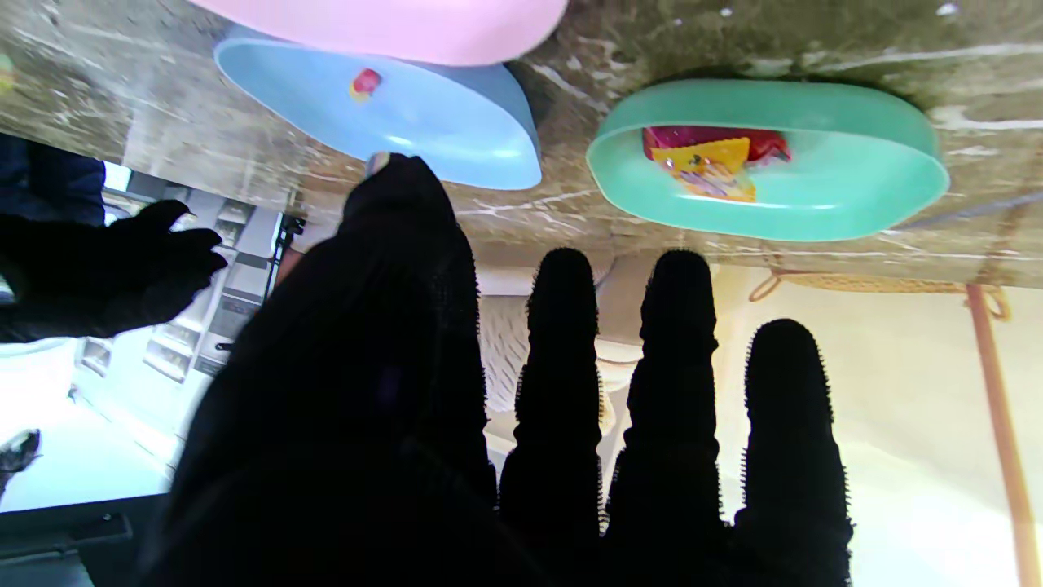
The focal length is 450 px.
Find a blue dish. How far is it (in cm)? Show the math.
Location: (446, 115)
Edge pixels: (242, 89), (535, 133)
Size in pixels = √((535 - 242)² + (133 - 89)²) = 296 px
Real size ≈ 13.2 cm
Distance from the camera = focal length × real size / size in pixels = 450 × 13.2 / 296 = 20.1 cm
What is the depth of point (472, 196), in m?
0.39
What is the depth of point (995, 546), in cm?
27.3
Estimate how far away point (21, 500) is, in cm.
258.4
